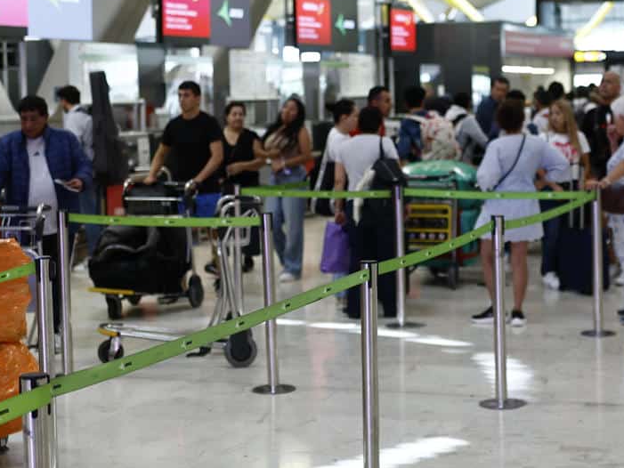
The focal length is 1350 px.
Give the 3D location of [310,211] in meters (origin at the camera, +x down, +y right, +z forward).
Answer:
(-0.30, -0.02, 17.48)

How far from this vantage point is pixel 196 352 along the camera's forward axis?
29.0ft

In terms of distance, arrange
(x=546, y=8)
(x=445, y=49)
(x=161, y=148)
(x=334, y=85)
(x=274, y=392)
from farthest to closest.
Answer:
(x=546, y=8) > (x=445, y=49) > (x=334, y=85) > (x=161, y=148) > (x=274, y=392)

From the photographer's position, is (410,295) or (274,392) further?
(410,295)

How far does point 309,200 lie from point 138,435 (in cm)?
1026

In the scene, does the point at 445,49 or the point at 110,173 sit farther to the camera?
the point at 445,49

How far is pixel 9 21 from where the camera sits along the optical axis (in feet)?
43.4

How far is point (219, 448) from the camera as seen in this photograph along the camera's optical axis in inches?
250

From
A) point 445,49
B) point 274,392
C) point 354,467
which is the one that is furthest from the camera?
point 445,49

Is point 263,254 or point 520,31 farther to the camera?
point 520,31

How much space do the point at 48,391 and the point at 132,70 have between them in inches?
609

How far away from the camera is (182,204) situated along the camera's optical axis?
940 cm

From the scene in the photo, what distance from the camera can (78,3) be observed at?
47.7 feet

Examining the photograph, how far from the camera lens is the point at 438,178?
1126 cm

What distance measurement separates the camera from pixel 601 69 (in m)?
44.2

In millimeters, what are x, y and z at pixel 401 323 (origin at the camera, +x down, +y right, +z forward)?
(631, 640, 9552)

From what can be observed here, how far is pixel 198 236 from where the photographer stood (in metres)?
14.2

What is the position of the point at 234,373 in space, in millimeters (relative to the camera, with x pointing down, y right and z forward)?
(829, -459, 8127)

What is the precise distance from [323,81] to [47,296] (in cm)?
1732

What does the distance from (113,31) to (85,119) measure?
4.76 m

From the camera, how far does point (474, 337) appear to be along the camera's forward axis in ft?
29.7

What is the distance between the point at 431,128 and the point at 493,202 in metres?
2.94

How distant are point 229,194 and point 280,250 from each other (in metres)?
1.78
